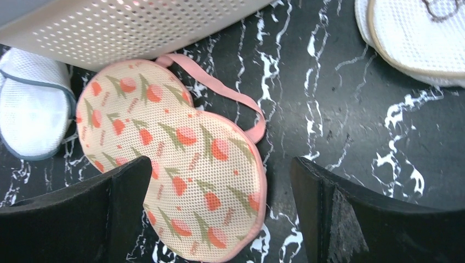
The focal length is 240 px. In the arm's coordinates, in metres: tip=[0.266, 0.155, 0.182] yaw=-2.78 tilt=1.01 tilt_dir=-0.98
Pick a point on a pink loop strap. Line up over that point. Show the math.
Pink loop strap: at (255, 133)
Where the gripper would land: (260, 159)
Offset right in the image ≈ -0.013 m
Offset up in the image ≈ 0.031 m
Image right, in the arm's axes = (cos(yaw), sin(yaw)) = (cos(-2.78), sin(-2.78)) = (-0.935, -0.354)
Image up, in the arm's axes = (-sin(yaw), cos(yaw)) = (0.354, -0.935)
Move = offset right * image right + offset up * image up = -0.013 * (-0.935, -0.354) + 0.031 * (0.354, -0.935) = (0.023, -0.024) m
New position = tip + move = (0.266, 0.155) + (0.023, -0.024) = (0.289, 0.131) m
Length of the move = sqrt(0.023^2 + (-0.024)^2) = 0.033 m
Lined up before moving (within 0.02 m)? 0.033 >= 0.02, so no
